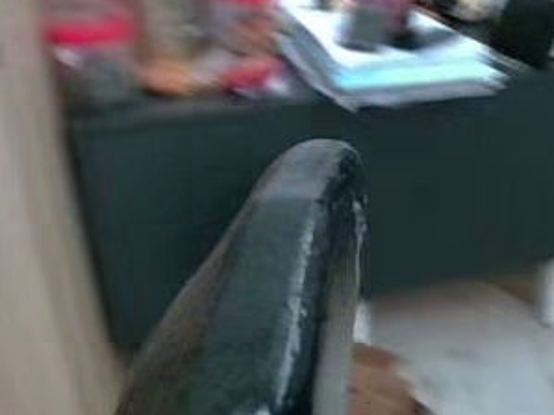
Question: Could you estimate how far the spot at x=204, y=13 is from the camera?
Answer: I'd say 100.6 cm.

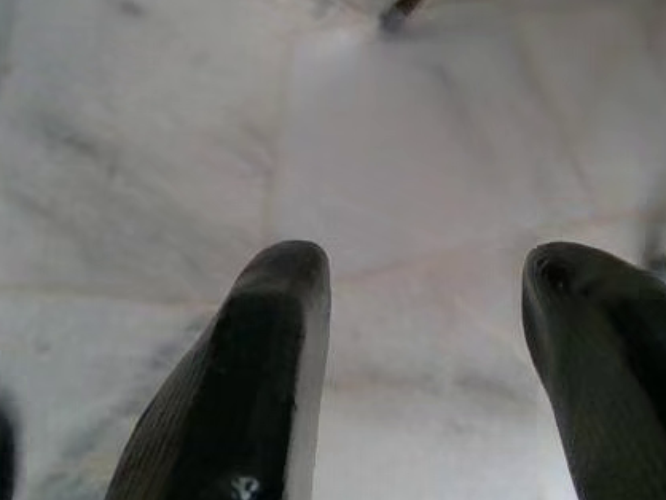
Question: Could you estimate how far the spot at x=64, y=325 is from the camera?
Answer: I'd say 66.3 cm.

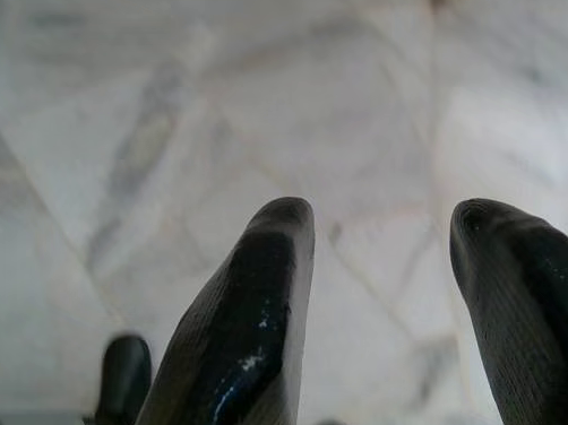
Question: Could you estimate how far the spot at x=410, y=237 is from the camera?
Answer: I'd say 68.7 cm.

